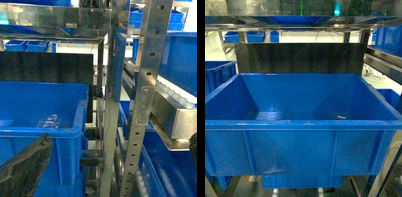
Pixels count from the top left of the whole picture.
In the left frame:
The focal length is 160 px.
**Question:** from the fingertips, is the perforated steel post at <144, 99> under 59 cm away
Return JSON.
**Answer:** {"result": true}

